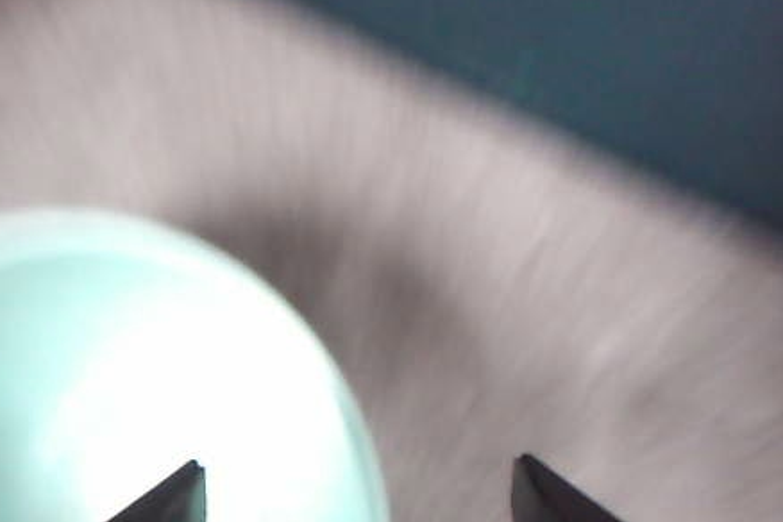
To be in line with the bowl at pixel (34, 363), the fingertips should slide 7.4 cm to the left.
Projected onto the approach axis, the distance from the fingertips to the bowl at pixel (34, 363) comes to 6.1 cm.
